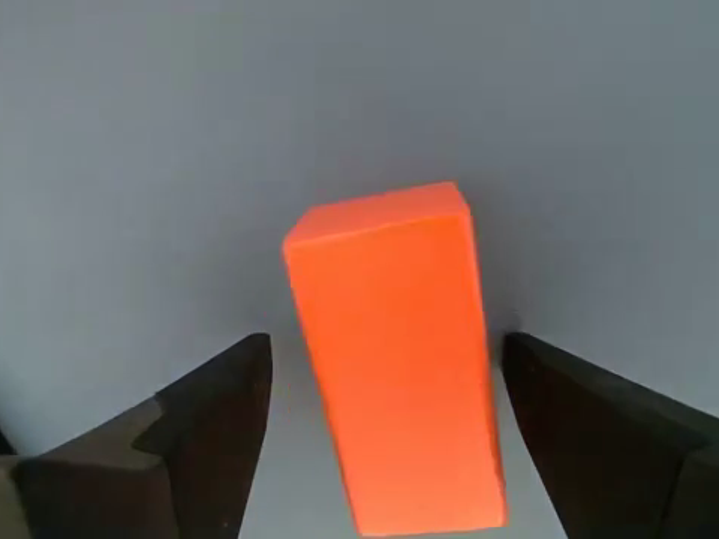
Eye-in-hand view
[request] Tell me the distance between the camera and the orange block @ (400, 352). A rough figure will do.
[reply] That's 86 mm.
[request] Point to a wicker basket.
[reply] No wicker basket in view, so I can't say.
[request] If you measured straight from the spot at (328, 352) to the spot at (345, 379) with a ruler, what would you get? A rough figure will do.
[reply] ~6 mm
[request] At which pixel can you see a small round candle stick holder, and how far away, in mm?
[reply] This photo doesn't show any small round candle stick holder.
